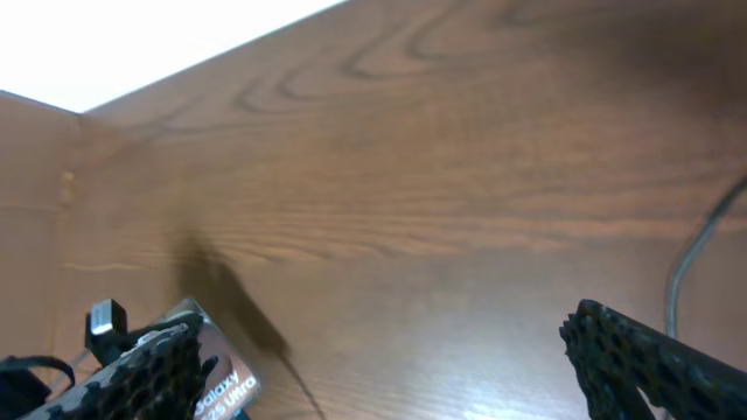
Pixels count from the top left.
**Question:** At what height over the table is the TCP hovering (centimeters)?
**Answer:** 30.9

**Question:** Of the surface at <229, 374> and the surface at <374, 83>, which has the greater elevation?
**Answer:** surface at <229, 374>

